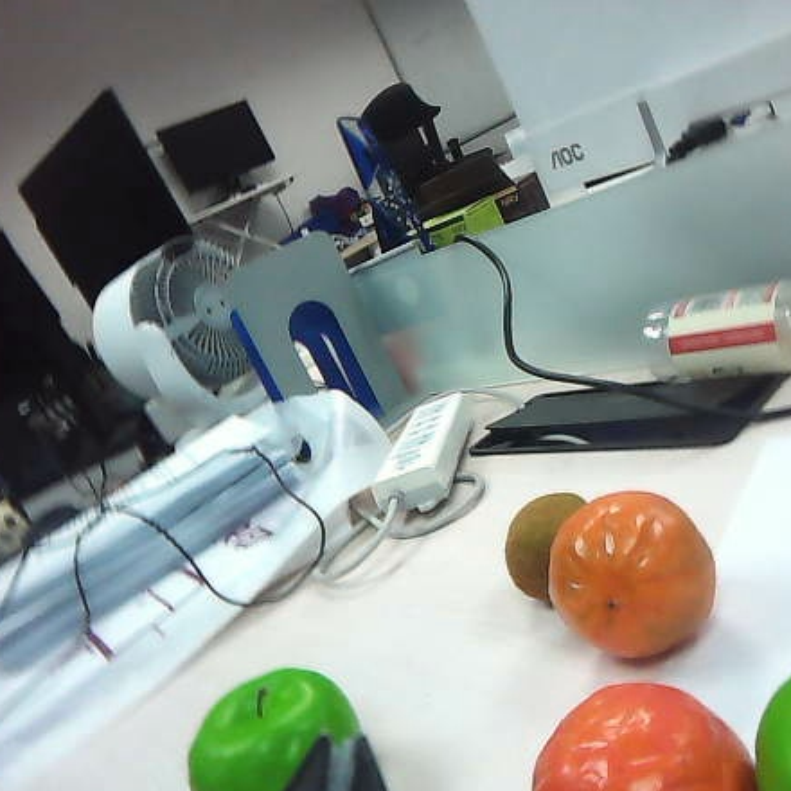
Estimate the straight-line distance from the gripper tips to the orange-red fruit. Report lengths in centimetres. About 18.4 cm.
